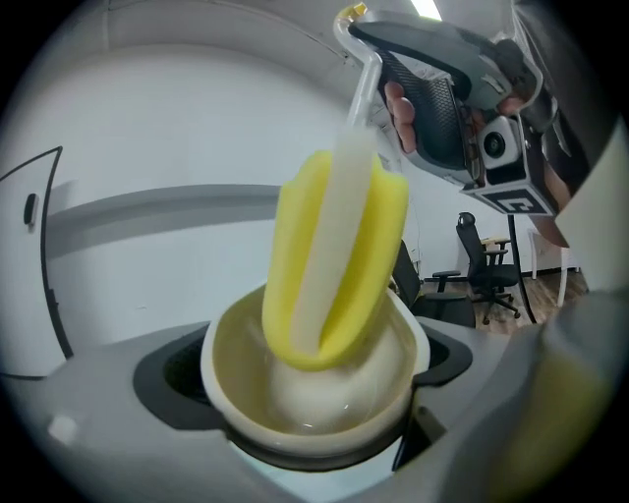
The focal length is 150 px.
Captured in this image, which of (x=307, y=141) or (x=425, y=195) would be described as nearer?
(x=307, y=141)

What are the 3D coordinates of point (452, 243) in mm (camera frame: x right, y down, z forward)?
(2530, -80, 2176)

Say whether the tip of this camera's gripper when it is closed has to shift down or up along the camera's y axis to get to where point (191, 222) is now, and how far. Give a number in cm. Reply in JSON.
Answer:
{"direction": "up", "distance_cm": 19.8}

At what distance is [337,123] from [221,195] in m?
1.65

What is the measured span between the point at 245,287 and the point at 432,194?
10.776ft

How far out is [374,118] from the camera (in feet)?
7.48

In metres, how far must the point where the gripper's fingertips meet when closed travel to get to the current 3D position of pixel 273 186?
0.95

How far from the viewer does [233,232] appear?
85.5 centimetres

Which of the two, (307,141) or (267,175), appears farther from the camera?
(307,141)

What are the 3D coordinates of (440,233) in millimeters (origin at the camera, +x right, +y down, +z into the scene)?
(2355, -268, 2311)

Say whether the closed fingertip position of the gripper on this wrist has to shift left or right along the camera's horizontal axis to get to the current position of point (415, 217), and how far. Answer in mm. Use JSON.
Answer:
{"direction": "right", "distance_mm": 1993}

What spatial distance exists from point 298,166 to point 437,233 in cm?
279.8

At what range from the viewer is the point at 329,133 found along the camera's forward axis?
4.496 ft

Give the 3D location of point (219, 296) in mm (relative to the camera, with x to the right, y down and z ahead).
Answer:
(-557, 283, 749)

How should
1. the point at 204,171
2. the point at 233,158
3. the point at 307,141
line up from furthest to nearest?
the point at 307,141
the point at 233,158
the point at 204,171

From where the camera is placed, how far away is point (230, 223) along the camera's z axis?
84.8cm

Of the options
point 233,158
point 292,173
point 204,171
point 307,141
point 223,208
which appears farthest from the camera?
point 307,141

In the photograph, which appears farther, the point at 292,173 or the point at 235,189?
the point at 292,173

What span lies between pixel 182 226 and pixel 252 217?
435mm

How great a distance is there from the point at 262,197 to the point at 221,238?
16.03 inches

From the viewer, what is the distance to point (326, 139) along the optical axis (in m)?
1.31

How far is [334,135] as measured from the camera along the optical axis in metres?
1.42

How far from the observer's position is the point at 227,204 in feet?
2.78

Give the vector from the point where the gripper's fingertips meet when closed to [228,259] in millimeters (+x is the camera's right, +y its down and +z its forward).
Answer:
(-532, 21, 703)

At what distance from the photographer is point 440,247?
7.662 feet

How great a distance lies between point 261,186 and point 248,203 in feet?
0.56

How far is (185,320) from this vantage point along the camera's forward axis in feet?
1.98
